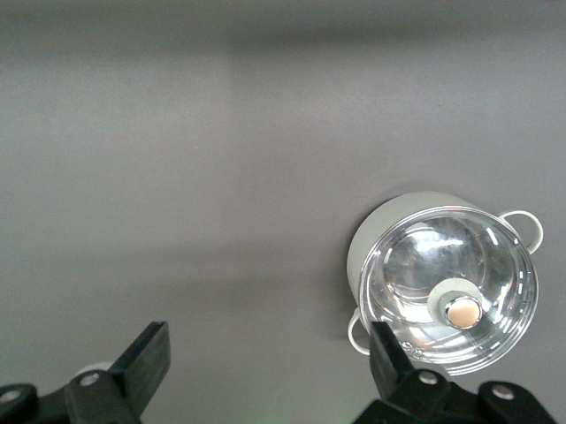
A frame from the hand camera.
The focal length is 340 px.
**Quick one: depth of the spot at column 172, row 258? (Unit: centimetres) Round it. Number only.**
63

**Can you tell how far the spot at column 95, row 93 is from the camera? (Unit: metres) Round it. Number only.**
0.57

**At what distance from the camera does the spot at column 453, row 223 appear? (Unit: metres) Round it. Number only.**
0.53

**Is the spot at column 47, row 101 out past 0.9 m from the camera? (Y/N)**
N

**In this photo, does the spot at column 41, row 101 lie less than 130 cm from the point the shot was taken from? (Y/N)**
Y

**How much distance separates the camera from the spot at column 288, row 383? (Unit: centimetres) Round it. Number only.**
67

